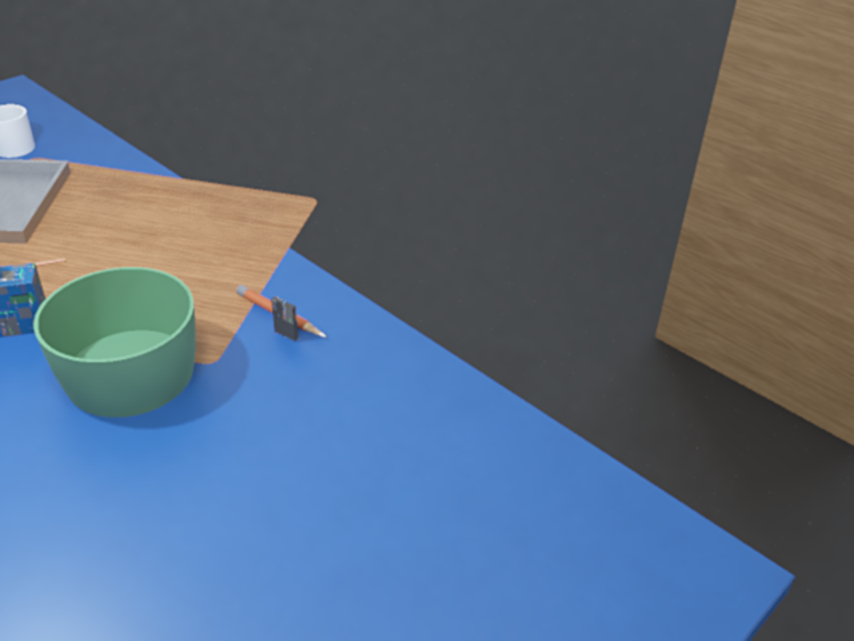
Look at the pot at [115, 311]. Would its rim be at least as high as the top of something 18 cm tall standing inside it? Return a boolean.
false
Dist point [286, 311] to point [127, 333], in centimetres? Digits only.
20
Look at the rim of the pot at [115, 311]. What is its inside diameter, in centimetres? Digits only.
16
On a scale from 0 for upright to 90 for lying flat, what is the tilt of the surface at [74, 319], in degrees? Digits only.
8
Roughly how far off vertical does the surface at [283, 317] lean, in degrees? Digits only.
0
